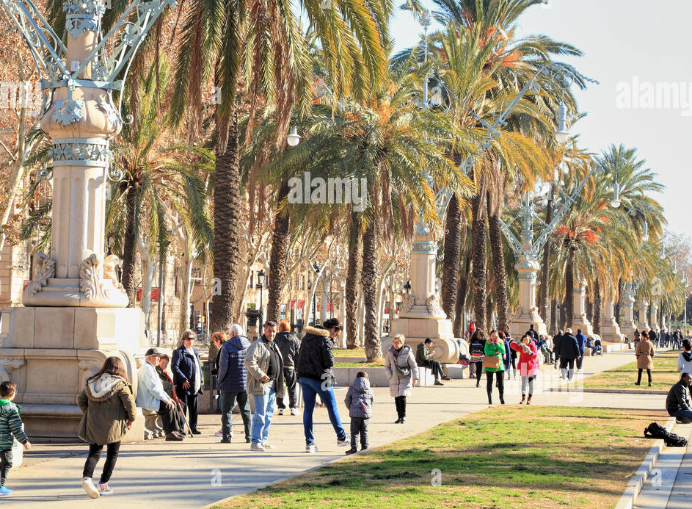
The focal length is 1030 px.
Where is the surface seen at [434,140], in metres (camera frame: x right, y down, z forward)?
(2.59, -3.32, 30.00)

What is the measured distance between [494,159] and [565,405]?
1426cm

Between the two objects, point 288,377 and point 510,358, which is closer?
point 288,377

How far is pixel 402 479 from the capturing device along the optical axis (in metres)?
10.6

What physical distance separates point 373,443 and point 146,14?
22.4 ft

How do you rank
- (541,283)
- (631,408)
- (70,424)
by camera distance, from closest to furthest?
1. (70,424)
2. (631,408)
3. (541,283)

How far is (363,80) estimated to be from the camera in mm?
18975

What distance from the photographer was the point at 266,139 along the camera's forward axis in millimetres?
29773

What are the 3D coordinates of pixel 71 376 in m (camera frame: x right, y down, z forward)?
(-3.52, 1.56, 13.19)

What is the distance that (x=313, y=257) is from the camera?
173ft

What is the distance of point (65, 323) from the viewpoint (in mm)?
13247

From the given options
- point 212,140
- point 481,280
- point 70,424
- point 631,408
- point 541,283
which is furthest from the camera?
point 541,283

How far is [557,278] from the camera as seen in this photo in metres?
57.9

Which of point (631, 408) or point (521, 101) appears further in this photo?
point (521, 101)

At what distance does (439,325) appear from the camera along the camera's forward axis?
30.1 meters

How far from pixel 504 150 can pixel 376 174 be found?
6.36 metres

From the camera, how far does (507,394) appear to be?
2617cm

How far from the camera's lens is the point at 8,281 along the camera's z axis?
188 feet

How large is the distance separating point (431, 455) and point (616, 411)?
29.4ft

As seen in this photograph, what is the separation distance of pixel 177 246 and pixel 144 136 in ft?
78.2

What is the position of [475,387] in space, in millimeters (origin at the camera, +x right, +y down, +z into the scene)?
(3533, 3611, 28194)

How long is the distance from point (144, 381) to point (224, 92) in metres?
6.65

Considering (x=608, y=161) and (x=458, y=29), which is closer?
(x=458, y=29)
